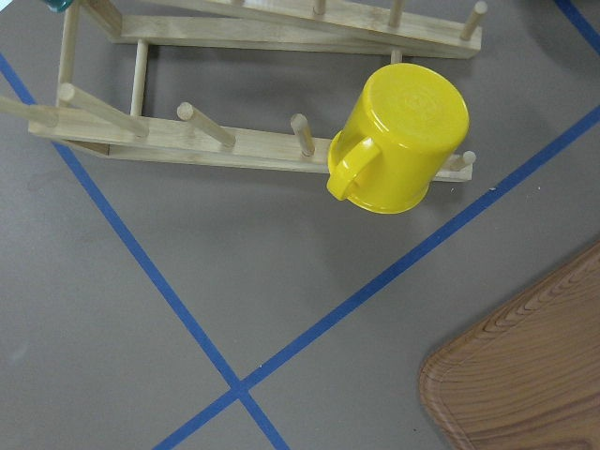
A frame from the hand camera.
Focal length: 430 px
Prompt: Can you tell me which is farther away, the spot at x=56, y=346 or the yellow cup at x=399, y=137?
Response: spot at x=56, y=346

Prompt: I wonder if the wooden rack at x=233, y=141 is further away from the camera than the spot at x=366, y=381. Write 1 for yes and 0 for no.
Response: 0

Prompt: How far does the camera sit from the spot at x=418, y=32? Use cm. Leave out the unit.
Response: 32.5

